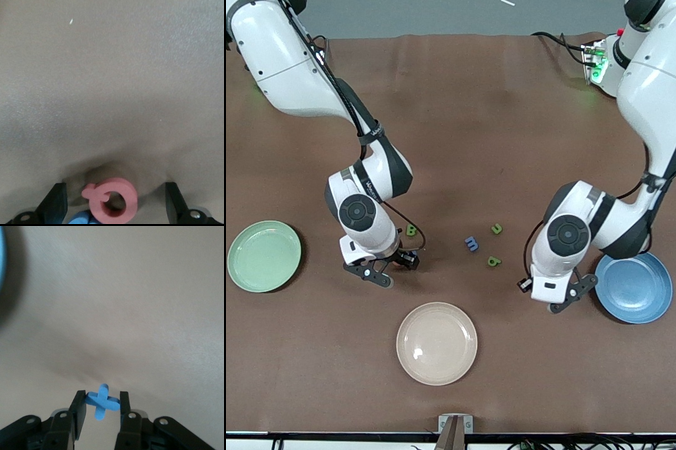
Q: in the gripper's frame, how should the end effector translate to align with the pink letter located at <112, 200>? (Unit: m) Digits only. Use signs: + is right and up.

[-0.002, -0.001]

